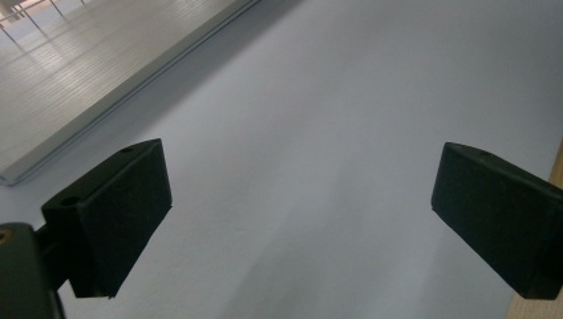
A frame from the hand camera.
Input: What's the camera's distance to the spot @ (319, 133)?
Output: 7.5 inches
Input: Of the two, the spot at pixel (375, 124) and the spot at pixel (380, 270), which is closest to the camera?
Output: the spot at pixel (380, 270)
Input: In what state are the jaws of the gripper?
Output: Open and apart
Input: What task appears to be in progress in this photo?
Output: No specific task is evident, as nothing is being held or handled.
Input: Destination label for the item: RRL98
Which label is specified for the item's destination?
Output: The specified destination label is RRL98.
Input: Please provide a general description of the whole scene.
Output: Two dark gripper fingers appear at the left and right of the view, in front of a plain, pale grey surface. A light, ribbed panel crosses the upper left corner, and a strip of tan material is visible along the right edge. Soft shadows fall across the pale surface.
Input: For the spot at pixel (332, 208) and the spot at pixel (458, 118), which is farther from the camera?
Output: the spot at pixel (458, 118)
